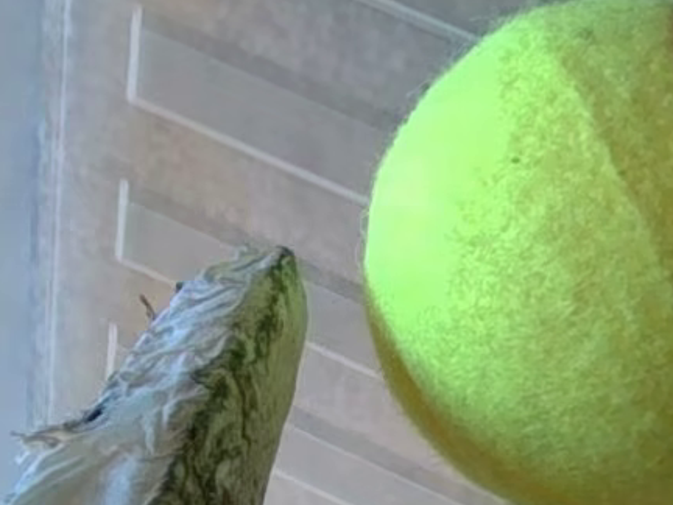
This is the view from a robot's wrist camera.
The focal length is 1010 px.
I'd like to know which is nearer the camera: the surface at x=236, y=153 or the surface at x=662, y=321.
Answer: the surface at x=662, y=321
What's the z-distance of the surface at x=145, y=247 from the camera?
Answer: 0.209 meters
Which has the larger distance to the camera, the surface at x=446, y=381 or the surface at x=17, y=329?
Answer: the surface at x=17, y=329
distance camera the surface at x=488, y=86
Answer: 0.111 meters
